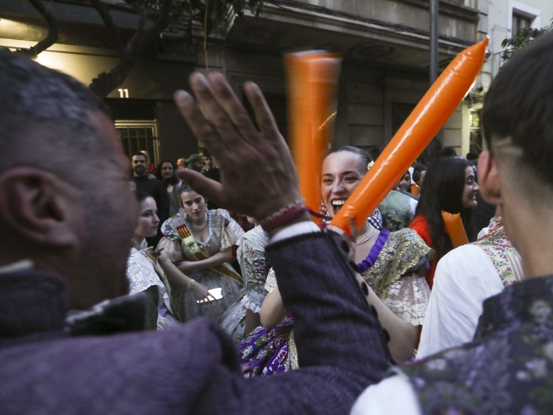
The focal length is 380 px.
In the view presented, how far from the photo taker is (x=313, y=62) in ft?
3.58

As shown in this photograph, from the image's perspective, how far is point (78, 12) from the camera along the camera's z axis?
21.7ft

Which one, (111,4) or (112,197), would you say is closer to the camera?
(112,197)

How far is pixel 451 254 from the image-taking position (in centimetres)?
124

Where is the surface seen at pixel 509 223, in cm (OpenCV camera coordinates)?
(44, 3, 70)

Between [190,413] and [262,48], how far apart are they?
29.1 feet

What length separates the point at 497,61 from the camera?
38.8ft

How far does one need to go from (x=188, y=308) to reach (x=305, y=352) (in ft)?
9.03

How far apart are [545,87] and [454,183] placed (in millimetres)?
2431

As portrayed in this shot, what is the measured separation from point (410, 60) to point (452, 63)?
1038cm

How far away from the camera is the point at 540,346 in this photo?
20.7 inches

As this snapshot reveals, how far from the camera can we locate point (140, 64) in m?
7.58

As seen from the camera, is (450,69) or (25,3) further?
(25,3)

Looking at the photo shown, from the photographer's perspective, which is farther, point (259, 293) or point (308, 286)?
point (259, 293)

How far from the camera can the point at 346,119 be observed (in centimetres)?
1006

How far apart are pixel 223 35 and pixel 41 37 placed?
10.5 feet

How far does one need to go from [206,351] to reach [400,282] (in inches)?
53.4

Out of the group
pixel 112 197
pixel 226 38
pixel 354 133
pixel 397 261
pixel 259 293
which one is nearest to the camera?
pixel 112 197

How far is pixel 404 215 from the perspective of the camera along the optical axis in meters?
3.38

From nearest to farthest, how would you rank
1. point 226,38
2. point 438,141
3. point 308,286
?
point 308,286 → point 438,141 → point 226,38

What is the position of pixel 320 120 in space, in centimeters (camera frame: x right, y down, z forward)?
(13, -26, 115)

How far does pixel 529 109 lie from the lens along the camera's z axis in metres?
0.61

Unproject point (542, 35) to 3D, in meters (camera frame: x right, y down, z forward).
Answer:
(0.49, -0.32, 0.69)
